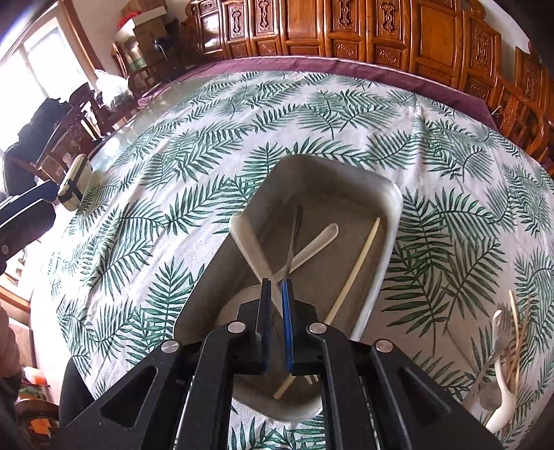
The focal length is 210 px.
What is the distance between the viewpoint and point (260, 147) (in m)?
0.296

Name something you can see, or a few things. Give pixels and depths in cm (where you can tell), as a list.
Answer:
- white spoon [318,242]: 19.6 cm
- metal spoon [293,238]: 21.0 cm
- small white box [73,183]
- grey-white tray [391,208]: 17.3 cm
- cream chopstick [357,270]: 18.4 cm

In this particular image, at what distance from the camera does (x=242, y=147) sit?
30.3cm

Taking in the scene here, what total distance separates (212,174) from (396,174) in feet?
0.815

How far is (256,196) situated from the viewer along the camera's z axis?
0.183 meters

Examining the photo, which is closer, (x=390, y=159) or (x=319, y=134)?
(x=390, y=159)

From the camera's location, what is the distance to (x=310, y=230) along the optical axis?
0.701 ft

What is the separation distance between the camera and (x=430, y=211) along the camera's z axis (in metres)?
0.197

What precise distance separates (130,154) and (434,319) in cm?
62.2

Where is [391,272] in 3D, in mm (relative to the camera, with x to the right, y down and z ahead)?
(109, 37, 178)

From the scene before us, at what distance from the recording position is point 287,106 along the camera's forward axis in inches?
13.66

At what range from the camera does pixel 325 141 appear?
0.278m

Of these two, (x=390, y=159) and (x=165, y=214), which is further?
(x=165, y=214)

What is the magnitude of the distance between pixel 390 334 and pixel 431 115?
400 mm

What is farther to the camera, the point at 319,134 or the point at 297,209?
the point at 319,134

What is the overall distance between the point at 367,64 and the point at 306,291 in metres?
1.057

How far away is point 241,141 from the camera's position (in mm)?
314

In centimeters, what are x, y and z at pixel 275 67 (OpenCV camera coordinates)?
(-0.1, -77.5, 77.3)
